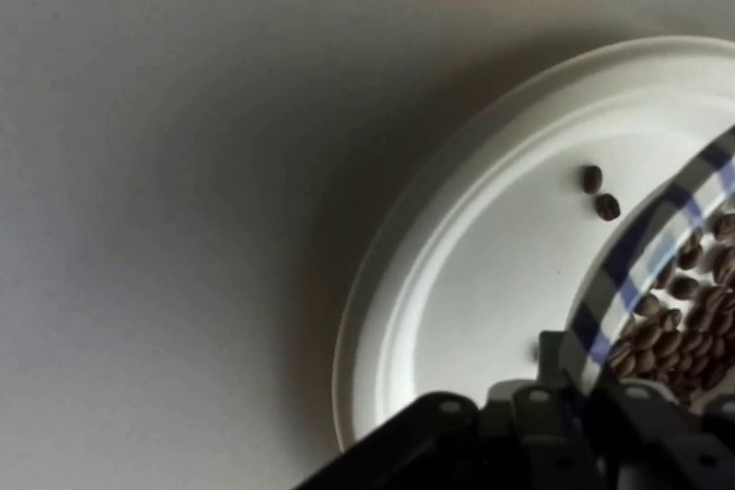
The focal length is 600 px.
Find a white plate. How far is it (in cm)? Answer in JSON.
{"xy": [493, 233], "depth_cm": 20.5}
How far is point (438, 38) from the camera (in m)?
0.172
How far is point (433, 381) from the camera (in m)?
0.223
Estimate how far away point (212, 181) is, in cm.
16.7
